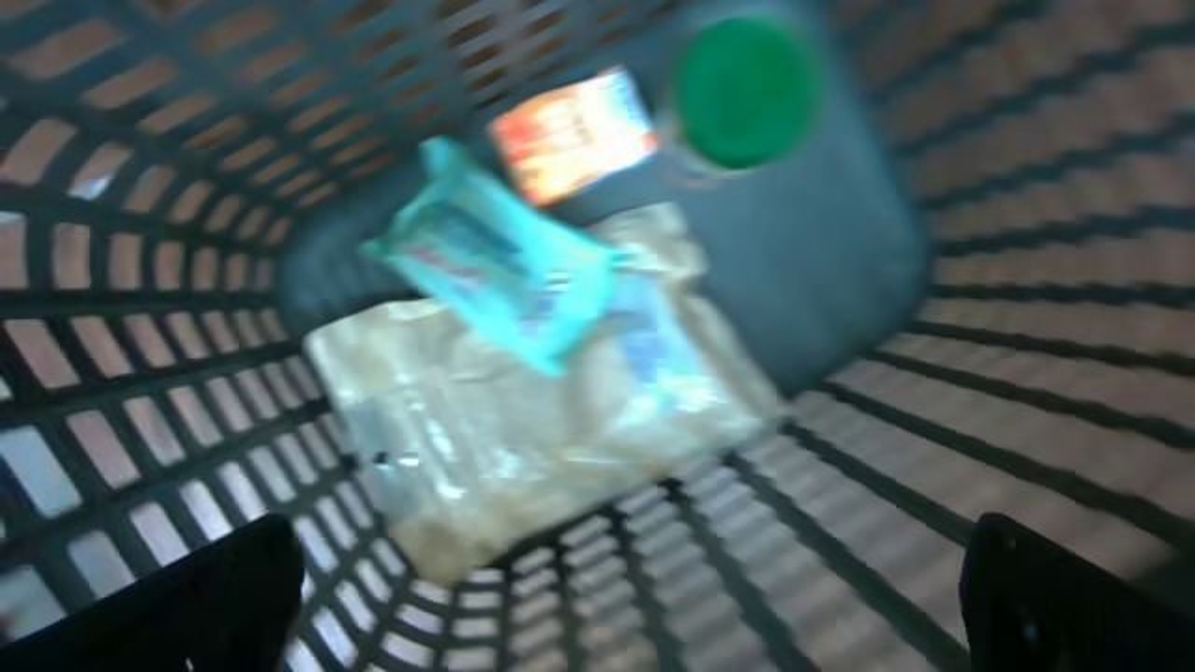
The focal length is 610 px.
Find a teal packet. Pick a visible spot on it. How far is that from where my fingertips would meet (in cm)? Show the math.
Where the fingertips would meet: at (593, 552), depth ≈ 9.5 cm
Teal packet: at (497, 262), depth ≈ 33.1 cm
Forward = object depth - fingertip depth = 33.1 - 9.5 = 23.6 cm
Right of the fingertips ≈ -5.5 cm
Down from the fingertips ≈ -7.5 cm
Straight-line distance = √(forward² + right² + down²) = √(23.6² + (-5.5)² + (-7.5)²) = 25.4 cm
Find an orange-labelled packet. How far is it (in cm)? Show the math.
Location: (574, 137)
Edge pixels: (506, 169), (638, 103)
Apparent span = √((638 - 506)² + (169 - 103)²) = 148 px
Real span ≈ 8.5 cm
Distance from the camera = focal length · real span / apparent span = 610 · 8.5 / 148 = 35.0 cm
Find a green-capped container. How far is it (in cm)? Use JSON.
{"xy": [749, 84], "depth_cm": 29.0}
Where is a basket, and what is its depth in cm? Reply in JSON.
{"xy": [1046, 280], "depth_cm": 28.8}
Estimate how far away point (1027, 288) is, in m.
0.298
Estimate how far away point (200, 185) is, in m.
0.248
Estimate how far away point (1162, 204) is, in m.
0.238
